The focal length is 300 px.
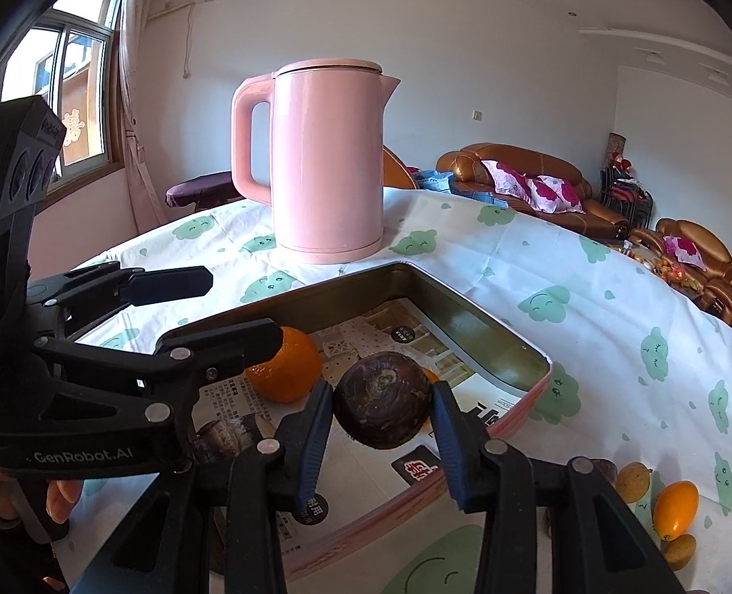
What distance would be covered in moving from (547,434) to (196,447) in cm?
20.0

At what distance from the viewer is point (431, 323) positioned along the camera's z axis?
0.24m

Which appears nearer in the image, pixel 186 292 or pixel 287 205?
pixel 186 292

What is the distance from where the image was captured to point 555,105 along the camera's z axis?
235.2 centimetres

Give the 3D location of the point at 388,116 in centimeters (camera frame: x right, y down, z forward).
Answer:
(16.6, -150.3, 216.5)

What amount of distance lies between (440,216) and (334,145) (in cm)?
16.8

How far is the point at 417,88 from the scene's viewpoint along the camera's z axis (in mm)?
2076

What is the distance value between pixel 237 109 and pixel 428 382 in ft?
1.17

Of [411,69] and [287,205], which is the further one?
[411,69]

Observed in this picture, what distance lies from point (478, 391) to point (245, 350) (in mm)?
149

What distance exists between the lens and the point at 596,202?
2.52 meters

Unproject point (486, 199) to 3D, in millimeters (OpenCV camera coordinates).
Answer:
(616, -510, 1404)

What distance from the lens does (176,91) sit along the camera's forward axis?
1541 millimetres

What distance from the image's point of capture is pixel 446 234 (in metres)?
0.36

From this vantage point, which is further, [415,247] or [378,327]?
[415,247]

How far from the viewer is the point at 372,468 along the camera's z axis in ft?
0.46

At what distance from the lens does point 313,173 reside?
0.29 meters
